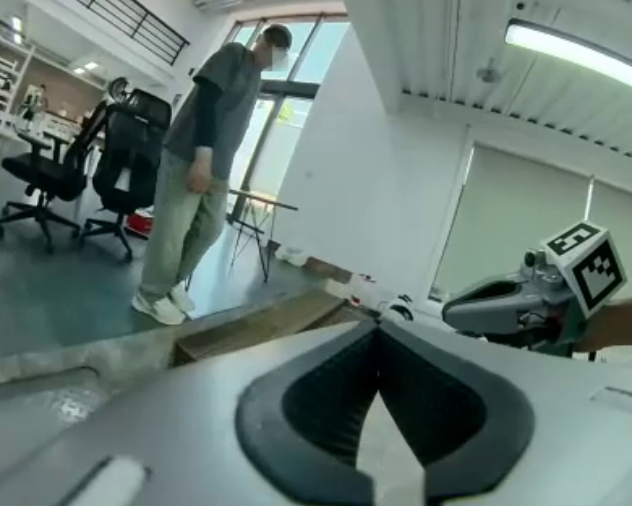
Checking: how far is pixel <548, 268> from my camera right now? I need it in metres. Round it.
0.19
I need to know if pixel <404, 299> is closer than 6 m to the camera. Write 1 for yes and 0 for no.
1
